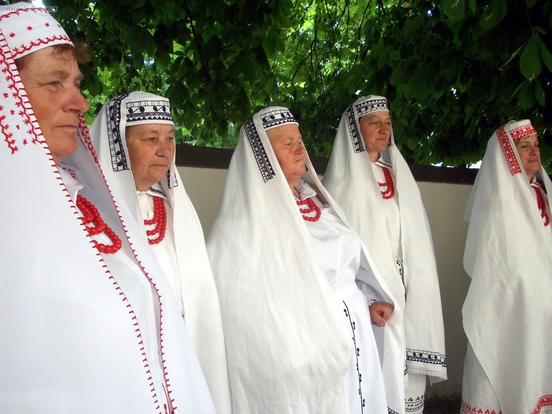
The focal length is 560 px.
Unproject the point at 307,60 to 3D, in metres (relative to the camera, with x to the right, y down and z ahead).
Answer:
(0.46, -2.13, 8.10)

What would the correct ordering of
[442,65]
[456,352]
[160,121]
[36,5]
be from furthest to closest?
[456,352]
[442,65]
[160,121]
[36,5]

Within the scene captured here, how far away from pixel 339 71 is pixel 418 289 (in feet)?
13.5

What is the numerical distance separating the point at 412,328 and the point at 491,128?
3189 millimetres

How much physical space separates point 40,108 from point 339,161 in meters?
2.39

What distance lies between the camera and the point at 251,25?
14.1ft

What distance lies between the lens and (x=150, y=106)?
8.27 ft

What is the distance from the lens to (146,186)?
2.53m

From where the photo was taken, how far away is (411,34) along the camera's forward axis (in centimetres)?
505

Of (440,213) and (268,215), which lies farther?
(440,213)

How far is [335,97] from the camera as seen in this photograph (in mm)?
6121

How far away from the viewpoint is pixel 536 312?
12.1 ft

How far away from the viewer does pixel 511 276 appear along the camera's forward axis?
3.76 metres

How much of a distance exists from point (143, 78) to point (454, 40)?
344cm

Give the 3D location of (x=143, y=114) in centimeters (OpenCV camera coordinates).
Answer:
(-60, -42, 249)

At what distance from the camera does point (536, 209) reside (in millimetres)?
3863

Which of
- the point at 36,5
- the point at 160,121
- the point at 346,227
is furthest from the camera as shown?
the point at 346,227

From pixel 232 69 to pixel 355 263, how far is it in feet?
6.28

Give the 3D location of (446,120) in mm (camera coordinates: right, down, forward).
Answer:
(2059, -1045, 6695)

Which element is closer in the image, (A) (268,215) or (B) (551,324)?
(A) (268,215)

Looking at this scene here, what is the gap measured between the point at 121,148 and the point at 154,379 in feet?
3.75

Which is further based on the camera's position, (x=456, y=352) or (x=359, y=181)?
(x=456, y=352)

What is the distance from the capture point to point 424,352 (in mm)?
3570
